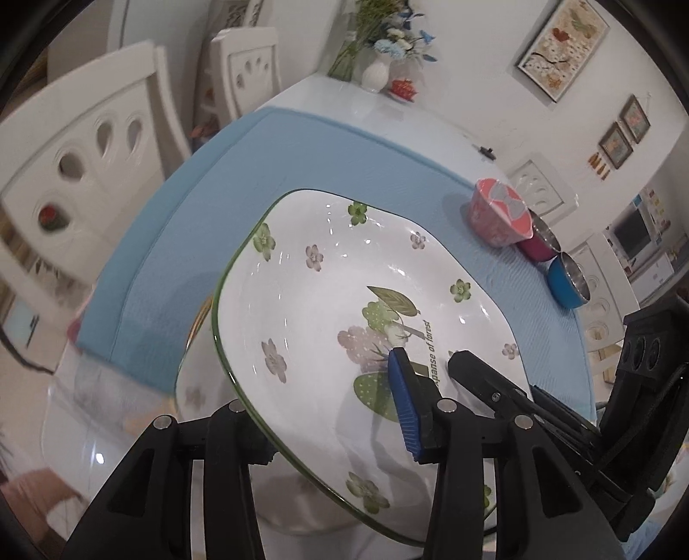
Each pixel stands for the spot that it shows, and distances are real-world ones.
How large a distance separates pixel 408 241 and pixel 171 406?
20.6 centimetres

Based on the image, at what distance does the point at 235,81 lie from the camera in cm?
41.5

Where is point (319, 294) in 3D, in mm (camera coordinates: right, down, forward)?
(-12, 4, 135)

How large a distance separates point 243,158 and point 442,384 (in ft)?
1.079

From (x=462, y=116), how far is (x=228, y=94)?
93.8 centimetres

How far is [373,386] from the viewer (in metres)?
0.122

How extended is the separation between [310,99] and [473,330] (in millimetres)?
634

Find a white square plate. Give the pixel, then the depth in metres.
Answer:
(322,310), 0.132 metres

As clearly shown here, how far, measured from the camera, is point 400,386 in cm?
9.4

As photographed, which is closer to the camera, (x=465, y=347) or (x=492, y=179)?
(x=465, y=347)

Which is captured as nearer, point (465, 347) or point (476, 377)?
point (476, 377)

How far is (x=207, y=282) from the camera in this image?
0.650 ft

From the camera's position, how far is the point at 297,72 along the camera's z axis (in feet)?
2.231

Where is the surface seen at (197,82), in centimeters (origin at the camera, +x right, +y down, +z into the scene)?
(-63.1, -89.1, 76.0)

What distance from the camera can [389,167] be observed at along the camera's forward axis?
400 millimetres

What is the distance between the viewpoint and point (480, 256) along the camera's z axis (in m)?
0.362

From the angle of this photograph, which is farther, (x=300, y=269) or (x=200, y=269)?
(x=200, y=269)

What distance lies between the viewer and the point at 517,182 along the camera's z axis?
83.3 cm
